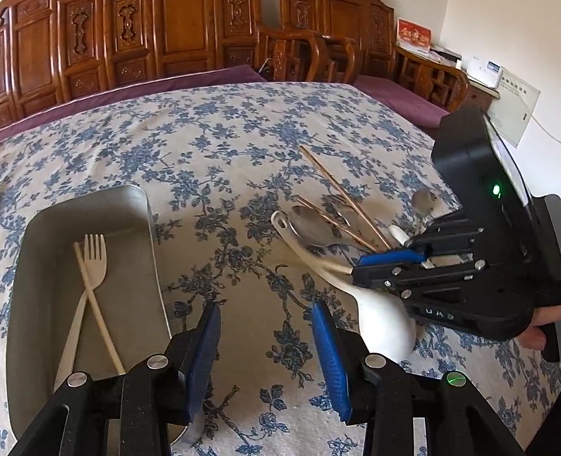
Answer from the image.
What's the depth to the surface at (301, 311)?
8.4in.
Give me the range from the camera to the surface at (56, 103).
32.9in.
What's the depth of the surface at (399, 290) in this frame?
7.3in.
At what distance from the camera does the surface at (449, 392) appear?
2.3in.
